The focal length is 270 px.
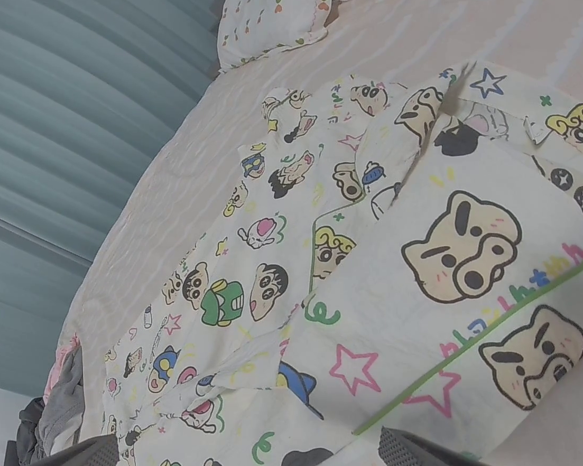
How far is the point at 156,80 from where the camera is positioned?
1.303m

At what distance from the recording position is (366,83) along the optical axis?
26.5cm

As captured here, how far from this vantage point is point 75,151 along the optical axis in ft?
3.968

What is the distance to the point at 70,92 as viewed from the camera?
109.4cm

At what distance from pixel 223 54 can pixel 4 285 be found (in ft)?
6.043

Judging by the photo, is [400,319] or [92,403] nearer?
[400,319]

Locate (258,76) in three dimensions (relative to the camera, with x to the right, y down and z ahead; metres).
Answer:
(-0.066, -0.380, 0.641)

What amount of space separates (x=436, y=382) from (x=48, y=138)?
5.779 feet

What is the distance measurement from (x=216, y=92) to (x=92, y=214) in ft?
3.471

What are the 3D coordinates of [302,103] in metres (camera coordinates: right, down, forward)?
(0.018, -0.178, 0.376)

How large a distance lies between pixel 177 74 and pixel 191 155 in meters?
0.985

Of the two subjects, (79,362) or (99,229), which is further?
(99,229)

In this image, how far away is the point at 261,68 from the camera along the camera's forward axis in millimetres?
678

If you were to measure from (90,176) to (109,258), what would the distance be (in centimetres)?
69.2

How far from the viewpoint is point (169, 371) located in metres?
0.260

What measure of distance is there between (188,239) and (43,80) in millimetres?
1464

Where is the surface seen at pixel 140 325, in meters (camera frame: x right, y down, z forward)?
(-0.233, 0.137, 0.366)

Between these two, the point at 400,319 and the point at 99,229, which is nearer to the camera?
the point at 400,319

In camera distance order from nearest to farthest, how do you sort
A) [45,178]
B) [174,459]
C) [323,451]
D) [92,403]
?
1. [323,451]
2. [174,459]
3. [92,403]
4. [45,178]

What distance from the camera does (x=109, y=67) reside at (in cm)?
115.3

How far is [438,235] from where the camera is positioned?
0.121 metres

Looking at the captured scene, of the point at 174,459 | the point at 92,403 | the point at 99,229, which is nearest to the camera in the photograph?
the point at 174,459

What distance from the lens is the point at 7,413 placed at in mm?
1165
